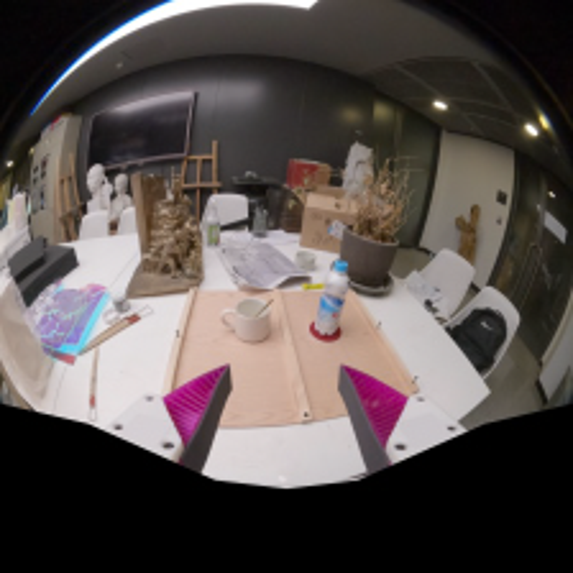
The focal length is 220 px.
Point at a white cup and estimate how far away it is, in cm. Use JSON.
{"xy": [241, 318], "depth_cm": 50.4}
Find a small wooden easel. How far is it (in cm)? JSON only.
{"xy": [213, 157], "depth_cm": 209.2}
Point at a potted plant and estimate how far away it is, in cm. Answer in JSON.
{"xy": [369, 249], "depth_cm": 73.1}
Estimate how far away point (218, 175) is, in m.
2.268
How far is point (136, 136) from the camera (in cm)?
163.1
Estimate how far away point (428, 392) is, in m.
0.432
